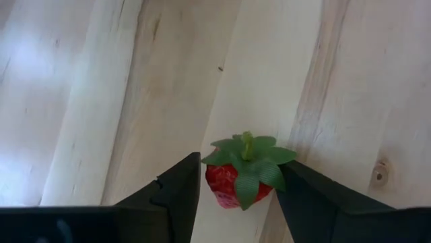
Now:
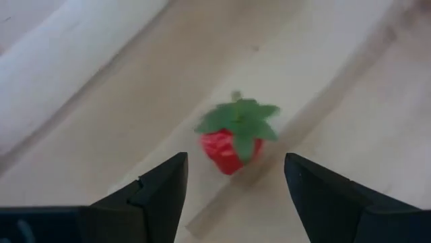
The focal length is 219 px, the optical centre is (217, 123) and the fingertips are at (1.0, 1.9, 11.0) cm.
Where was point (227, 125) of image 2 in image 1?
[233, 160]
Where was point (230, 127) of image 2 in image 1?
[237, 163]
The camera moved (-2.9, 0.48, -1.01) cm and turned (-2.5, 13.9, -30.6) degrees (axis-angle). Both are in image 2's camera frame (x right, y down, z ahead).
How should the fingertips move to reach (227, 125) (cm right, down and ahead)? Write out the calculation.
Same point in image 1: (233, 160)
Lens distortion: small
Without the rotation = (233, 160) rotated by (2.5, -13.9, 30.6) degrees = (163, 140)
Disparity in x = 163 − 227 = -64 px
Pixels from centre = 163 − 217 = -54 px
Depth = (focal length × move right − pixels from centre × move ahead) / disparity = (219 × (-2.9) − (-54) × (-1.01)) / (-64) = (-635.1 − 54.54) / (-64) = -689.64 / (-64) = 10.8 cm
Right of the camera = (x − centre x) × depth / focal length = (227 − 217) × 10.8 / 219 = 0.5 cm
Down from the camera = (y − centre y) × depth / focal length = (125 − 123) × 10.8 / 219 = 0.1 cm
Offset = (right, down, depth) − fingertips = (0.5, 0.1, 10.8) − (1.0, 1.9, 11.0) = (-0.5, -1.8, -0.2) cm
Between the fingers? maybe
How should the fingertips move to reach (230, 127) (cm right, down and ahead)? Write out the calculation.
Same point in image 1: (237, 163)
Lens distortion: small
Without the rotation = (237, 163) rotated by (2.5, -13.9, 30.6) degrees = (165, 145)
Disparity in x = 165 − 230 = -65 px
Pixels from centre = 165 − 217 = -52 px
Depth = (focal length × move right − pixels from centre × move ahead) / disparity = (219 × (-2.9) − (-52) × (-1.01)) / (-65) = (-635.1 − 52.52) / (-65) = -687.62 / (-65) = 10.6 cm
Right of the camera = (x − centre x) × depth / focal length = (230 − 217) × 10.6 / 219 = 0.6 cm
Down from the camera = (y − centre y) × depth / focal length = (127 − 123) × 10.6 / 219 = 0.2 cm
Offset = (right, down, depth) − fingertips = (0.6, 0.2, 10.6) − (1.0, 1.9, 11.0) = (-0.4, -1.7, -0.4) cm
Between the fingers? maybe
